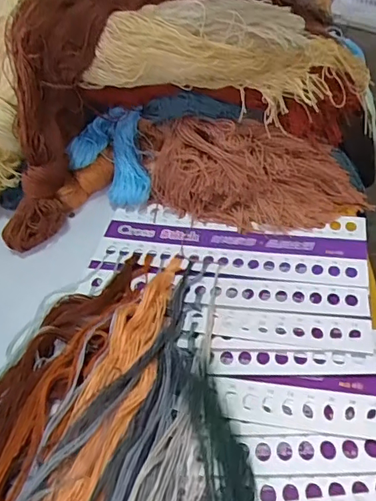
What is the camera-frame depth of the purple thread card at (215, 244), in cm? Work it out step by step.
Edge pixels: (105, 229), (368, 252)
True size parallel to the image plane ≈ 24.1 cm
Apparent size = sqrt((368 - 105)^2 + (252 - 229)^2) = 264 px
Focal length ≈ 480 px
Distance = focal length * true size / apparent size = 480 * 24.1 / 264 = 43.8 cm
